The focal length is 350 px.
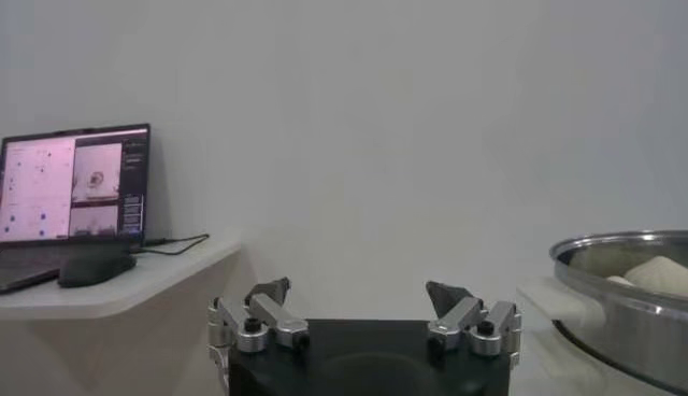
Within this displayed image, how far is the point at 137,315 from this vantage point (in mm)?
759

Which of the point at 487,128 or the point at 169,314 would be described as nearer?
the point at 487,128

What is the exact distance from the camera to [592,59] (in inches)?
23.14

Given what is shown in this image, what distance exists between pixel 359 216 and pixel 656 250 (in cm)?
42.9

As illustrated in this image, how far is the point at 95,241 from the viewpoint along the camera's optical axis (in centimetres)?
66.8

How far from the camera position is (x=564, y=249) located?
419mm

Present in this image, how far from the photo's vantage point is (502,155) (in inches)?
24.55

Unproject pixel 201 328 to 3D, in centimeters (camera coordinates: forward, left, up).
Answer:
(74.0, 30.3, -27.1)

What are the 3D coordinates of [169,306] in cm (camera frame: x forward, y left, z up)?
(74.4, 37.3, -22.5)

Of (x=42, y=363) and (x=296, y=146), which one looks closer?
(x=296, y=146)

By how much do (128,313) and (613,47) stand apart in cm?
105.8

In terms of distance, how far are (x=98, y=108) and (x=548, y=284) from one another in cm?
85.7

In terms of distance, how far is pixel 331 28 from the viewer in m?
0.644

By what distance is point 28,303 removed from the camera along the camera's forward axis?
1.289 ft

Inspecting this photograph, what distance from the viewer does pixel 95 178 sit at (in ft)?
2.257

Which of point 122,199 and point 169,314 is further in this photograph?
point 169,314

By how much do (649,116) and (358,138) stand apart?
0.489 meters

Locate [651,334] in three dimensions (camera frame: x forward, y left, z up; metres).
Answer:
(0.258, -0.226, -0.099)

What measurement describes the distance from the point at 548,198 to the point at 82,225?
87.2cm

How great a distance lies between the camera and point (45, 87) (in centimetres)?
74.5

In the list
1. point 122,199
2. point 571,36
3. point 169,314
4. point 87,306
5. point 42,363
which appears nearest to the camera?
point 87,306

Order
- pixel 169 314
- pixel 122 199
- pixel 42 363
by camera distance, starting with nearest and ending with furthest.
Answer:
pixel 122 199 → pixel 169 314 → pixel 42 363

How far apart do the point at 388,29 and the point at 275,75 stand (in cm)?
22.4
